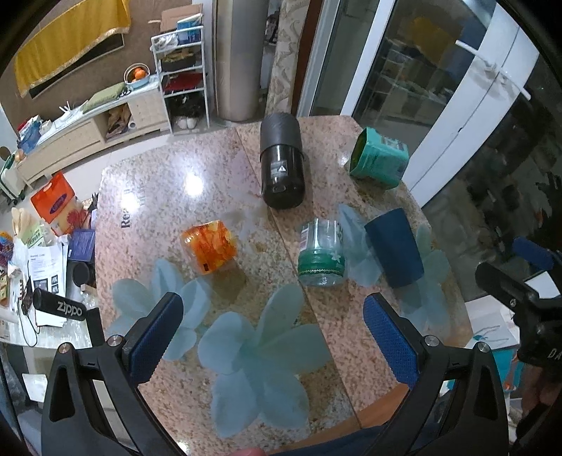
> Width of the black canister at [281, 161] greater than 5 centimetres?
yes
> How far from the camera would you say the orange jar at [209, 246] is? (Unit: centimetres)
25.7 centimetres.
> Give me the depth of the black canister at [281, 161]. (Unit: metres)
It's about 0.319 metres away.
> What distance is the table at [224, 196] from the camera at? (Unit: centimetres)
Maybe 36.3 centimetres.
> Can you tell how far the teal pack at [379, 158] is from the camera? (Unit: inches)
Close to 13.5 inches.
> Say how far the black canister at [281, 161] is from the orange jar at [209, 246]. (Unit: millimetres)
166 millimetres or so.
